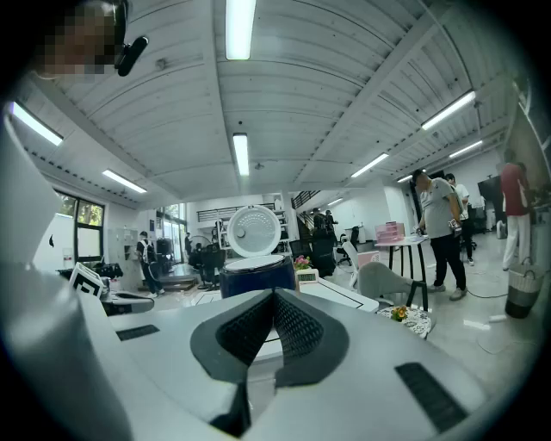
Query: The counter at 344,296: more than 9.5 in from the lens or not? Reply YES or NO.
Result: YES.
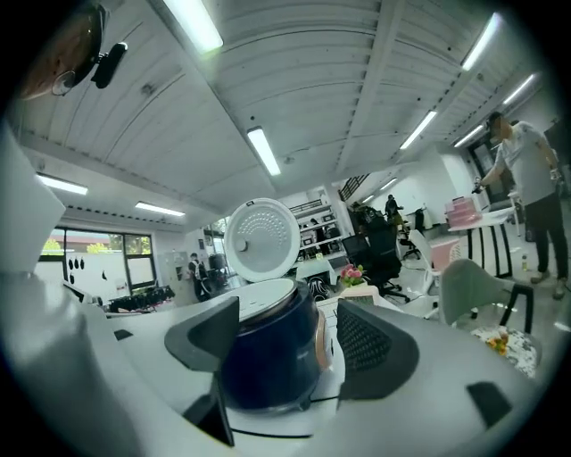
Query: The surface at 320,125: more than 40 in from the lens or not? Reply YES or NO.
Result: YES.
